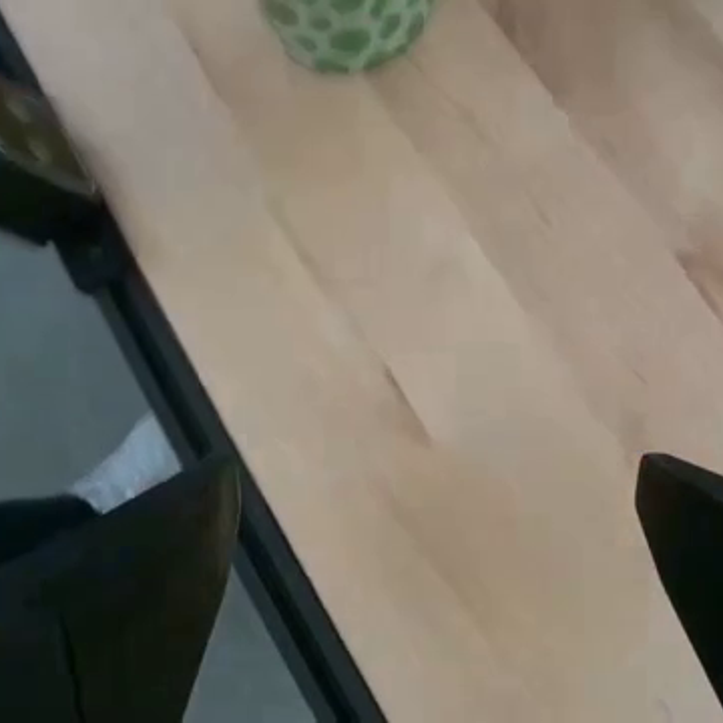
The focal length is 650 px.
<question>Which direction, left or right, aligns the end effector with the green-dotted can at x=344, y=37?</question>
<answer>That's left.</answer>
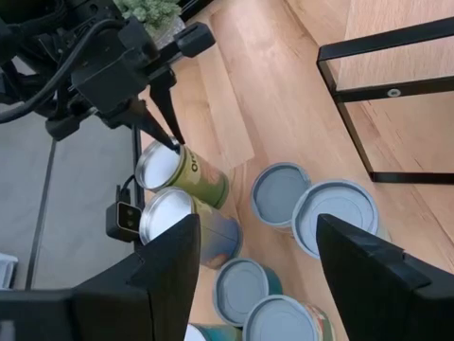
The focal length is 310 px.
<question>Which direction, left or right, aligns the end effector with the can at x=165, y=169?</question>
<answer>That's left.</answer>
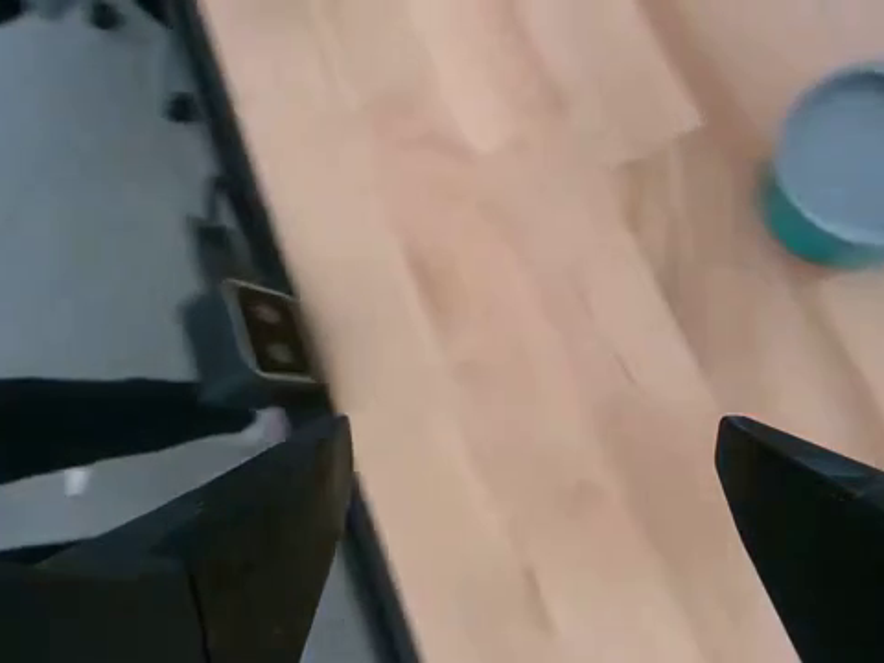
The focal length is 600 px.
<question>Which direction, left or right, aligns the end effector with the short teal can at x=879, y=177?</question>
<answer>That's right.</answer>
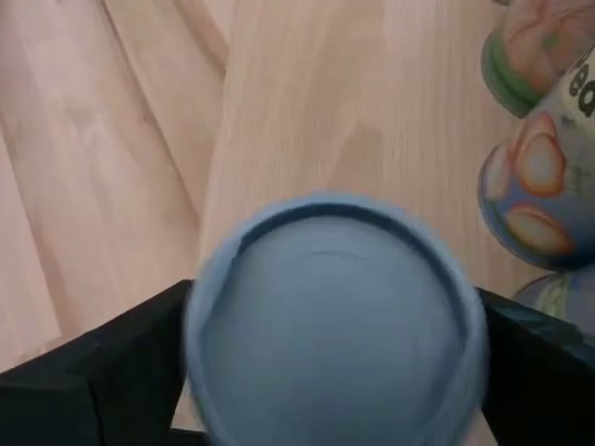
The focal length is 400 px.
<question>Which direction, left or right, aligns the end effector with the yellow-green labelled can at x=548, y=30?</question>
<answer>That's right.</answer>
